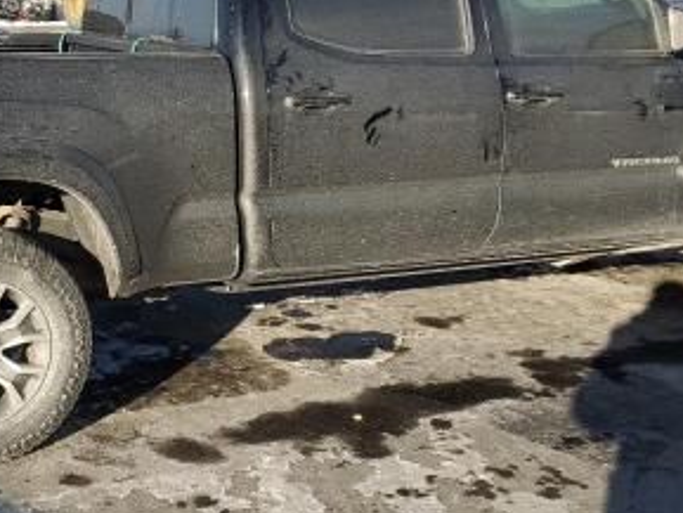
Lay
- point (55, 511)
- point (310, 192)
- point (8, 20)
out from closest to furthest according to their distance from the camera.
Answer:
point (55, 511) → point (310, 192) → point (8, 20)

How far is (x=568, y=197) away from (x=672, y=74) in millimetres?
777

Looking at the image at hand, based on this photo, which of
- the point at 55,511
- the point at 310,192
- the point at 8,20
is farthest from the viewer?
the point at 8,20

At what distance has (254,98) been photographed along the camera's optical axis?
427 cm

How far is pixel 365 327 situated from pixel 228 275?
1481 millimetres

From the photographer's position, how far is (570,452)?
14.7ft

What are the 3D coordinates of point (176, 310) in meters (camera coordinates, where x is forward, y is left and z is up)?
(5.92, 0.85, -0.28)

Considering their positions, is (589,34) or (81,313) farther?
(589,34)

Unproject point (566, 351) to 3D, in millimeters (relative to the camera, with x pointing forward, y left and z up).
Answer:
(5631, -1034, -435)

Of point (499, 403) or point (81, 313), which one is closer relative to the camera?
point (81, 313)

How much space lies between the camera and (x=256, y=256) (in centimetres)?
444

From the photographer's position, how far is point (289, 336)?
5594 mm

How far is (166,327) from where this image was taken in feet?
18.5

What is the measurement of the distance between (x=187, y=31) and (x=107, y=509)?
190cm

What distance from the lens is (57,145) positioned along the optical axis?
391cm

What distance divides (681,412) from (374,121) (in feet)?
5.66

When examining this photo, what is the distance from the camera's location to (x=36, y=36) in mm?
5615

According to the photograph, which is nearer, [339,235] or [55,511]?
[55,511]

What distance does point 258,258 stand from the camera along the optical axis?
4.44 metres

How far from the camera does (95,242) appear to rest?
164 inches

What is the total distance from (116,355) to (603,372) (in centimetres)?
217

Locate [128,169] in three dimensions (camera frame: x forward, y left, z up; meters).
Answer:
(4.06, 0.76, 0.31)

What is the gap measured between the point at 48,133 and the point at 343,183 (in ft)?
3.98
